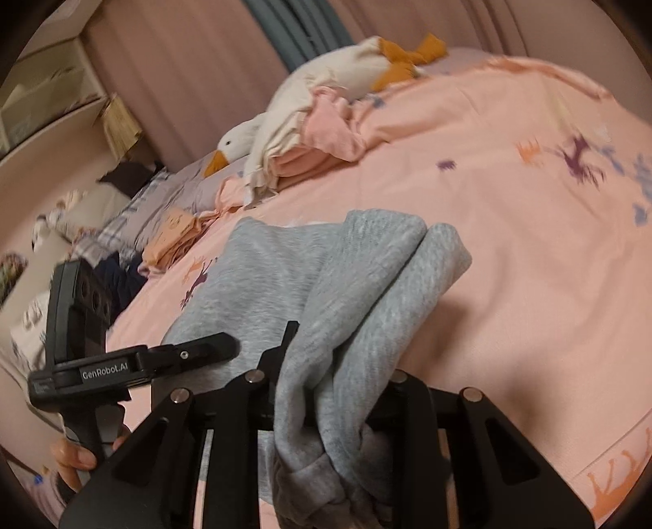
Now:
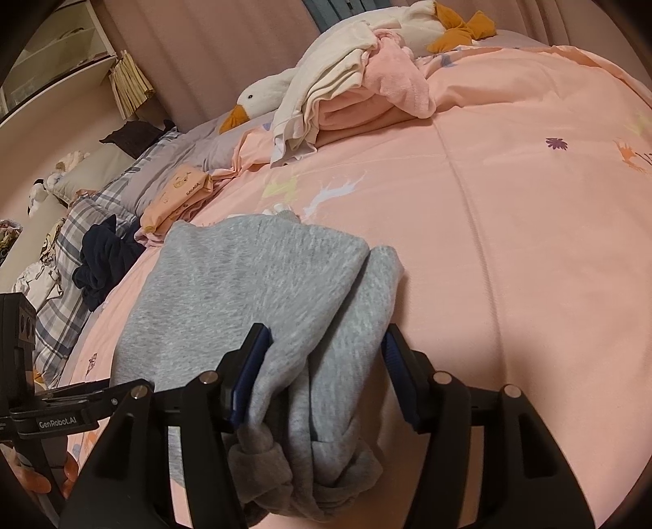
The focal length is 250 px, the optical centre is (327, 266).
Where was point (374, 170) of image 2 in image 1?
[309, 210]
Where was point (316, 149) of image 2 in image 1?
[277, 193]
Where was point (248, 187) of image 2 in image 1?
[227, 227]
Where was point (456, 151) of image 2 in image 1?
[366, 188]
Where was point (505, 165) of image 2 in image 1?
[396, 193]
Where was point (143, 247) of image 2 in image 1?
[145, 278]
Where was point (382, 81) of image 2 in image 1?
[314, 138]
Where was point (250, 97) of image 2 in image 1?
[227, 143]
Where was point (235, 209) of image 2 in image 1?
[218, 244]
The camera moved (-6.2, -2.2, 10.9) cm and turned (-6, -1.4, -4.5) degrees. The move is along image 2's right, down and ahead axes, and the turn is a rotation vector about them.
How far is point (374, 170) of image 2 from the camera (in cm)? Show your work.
Match in image 1: (309, 210)
Lens distortion: too large to triangulate
Estimated depth ≈ 25.5 cm
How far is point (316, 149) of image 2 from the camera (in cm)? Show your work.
Match in image 1: (277, 193)
Lens distortion: too large to triangulate
Estimated depth ≈ 38.2 cm
